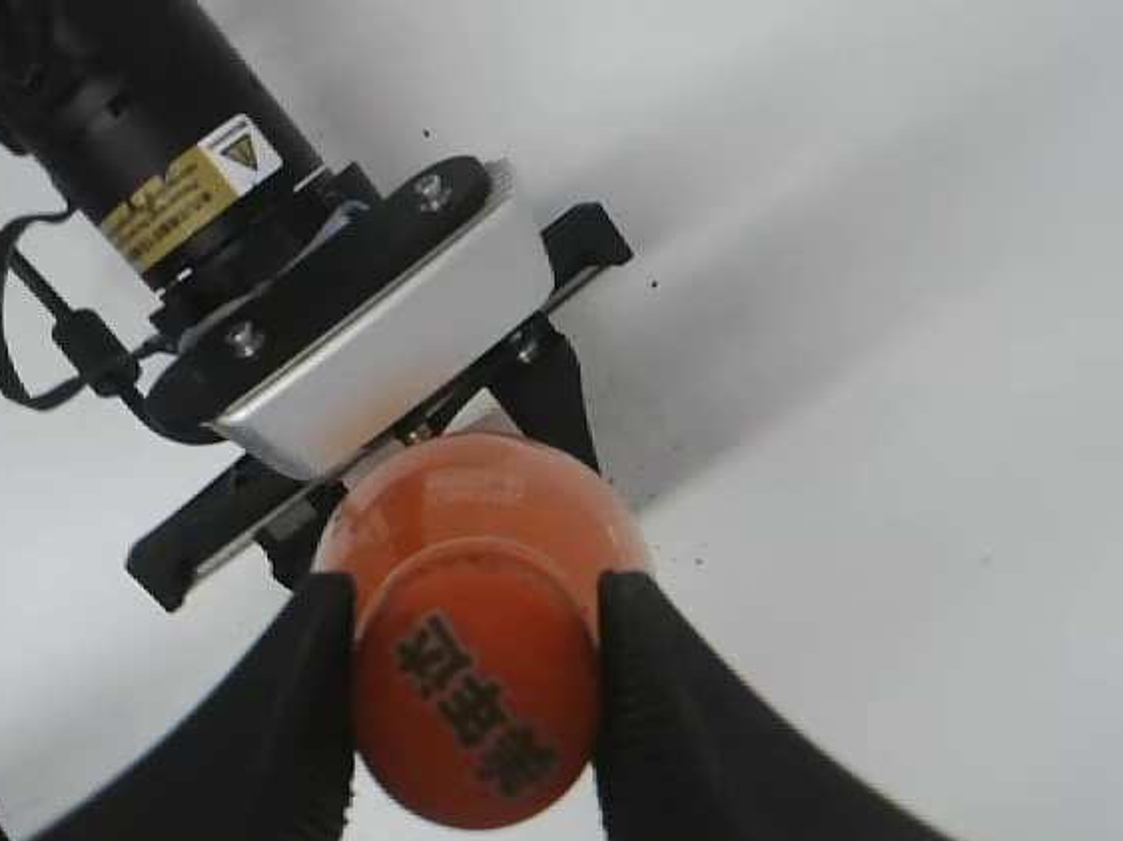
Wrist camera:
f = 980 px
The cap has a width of 3 cm.
